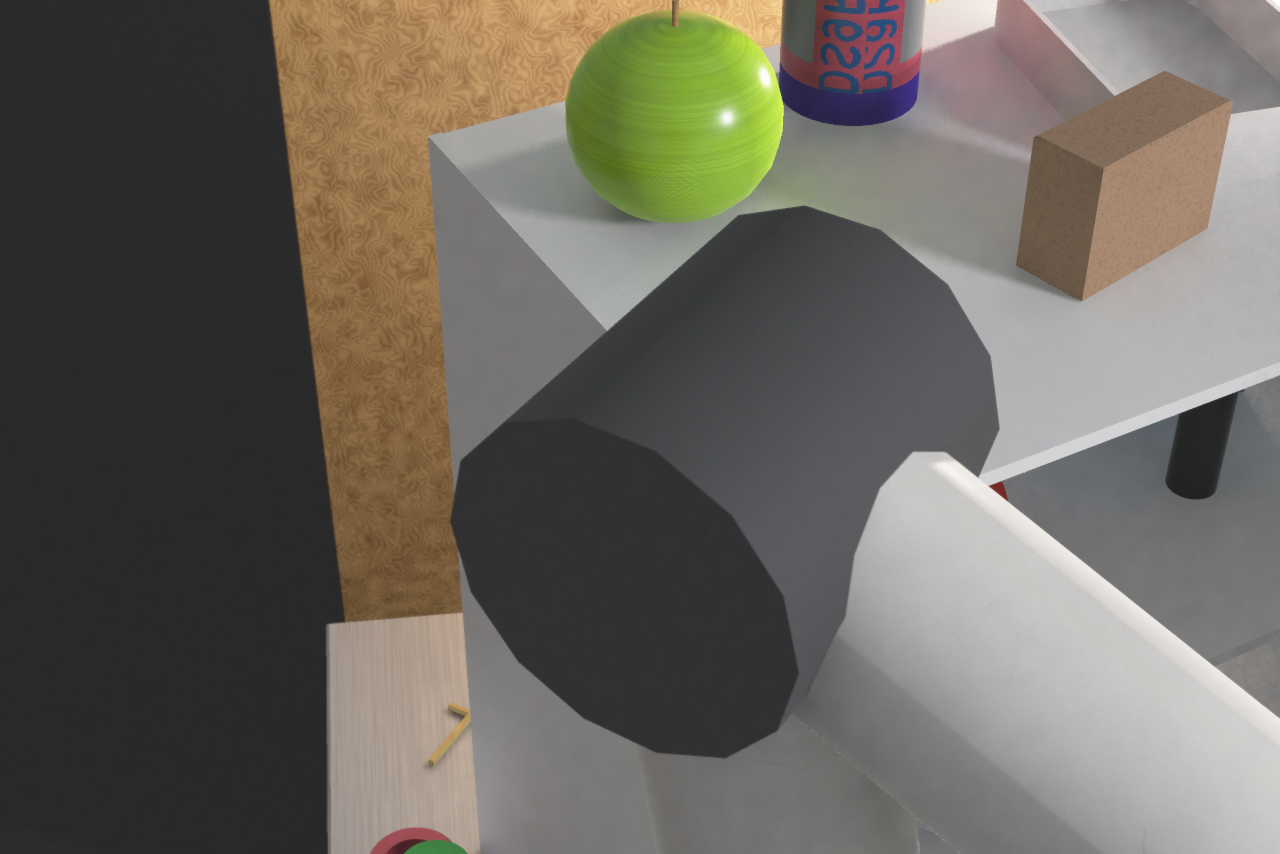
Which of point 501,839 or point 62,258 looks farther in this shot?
point 62,258

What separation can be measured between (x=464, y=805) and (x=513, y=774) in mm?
137

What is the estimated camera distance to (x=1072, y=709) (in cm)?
48.9

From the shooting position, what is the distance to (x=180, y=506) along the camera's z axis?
238.4cm

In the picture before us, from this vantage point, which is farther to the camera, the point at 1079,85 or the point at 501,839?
the point at 501,839

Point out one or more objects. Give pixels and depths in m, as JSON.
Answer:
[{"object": "hex key", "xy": [453, 734], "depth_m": 1.165}]

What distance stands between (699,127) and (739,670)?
0.288 meters

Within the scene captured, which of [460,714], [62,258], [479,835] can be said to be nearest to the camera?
[479,835]

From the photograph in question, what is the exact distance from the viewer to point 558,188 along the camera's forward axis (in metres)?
0.800

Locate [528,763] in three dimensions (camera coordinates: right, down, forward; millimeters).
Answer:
(-53, 161, 974)

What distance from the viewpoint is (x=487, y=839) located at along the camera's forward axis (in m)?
1.085

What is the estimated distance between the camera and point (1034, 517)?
0.867 meters

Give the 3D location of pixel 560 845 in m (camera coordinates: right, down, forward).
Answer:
(-0.038, 0.199, 0.968)

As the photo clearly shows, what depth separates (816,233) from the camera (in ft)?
1.775

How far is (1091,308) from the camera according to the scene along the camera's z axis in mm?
735

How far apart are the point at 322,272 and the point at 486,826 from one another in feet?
1.660

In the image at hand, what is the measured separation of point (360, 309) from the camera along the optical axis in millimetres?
1466

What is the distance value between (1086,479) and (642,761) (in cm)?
37.1
